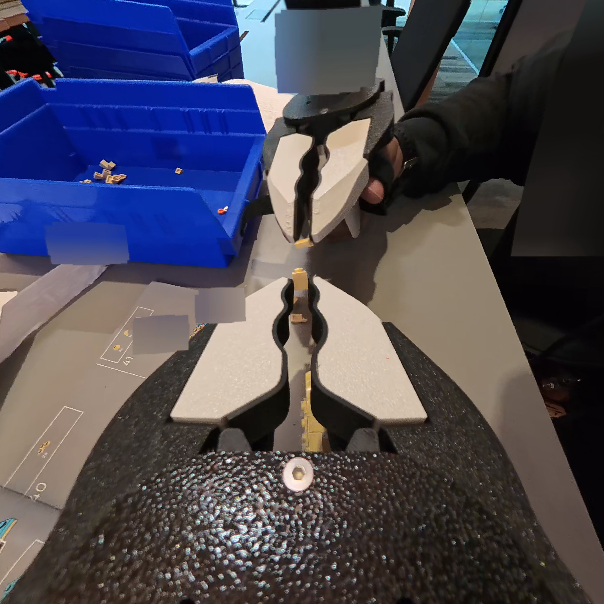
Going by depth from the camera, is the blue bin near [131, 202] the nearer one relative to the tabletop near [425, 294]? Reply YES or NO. YES
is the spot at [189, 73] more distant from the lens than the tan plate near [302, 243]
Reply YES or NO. YES
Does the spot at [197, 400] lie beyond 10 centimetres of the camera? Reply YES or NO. NO
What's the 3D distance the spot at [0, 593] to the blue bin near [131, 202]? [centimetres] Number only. 23.1
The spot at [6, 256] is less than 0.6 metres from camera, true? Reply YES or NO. YES
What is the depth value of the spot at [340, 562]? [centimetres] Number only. 3.9
